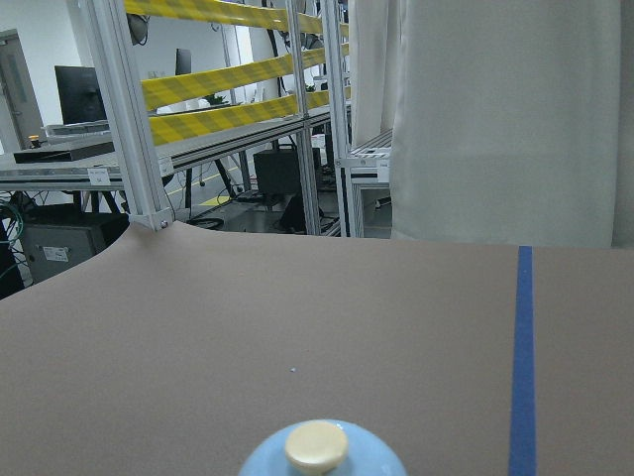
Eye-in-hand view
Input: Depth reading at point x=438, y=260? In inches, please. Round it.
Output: 16 inches
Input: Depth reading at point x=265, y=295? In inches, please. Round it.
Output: 15 inches
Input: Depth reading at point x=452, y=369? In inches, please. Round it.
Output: 10 inches
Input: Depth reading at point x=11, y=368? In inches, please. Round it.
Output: 12 inches
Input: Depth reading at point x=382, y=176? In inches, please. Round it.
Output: 40 inches
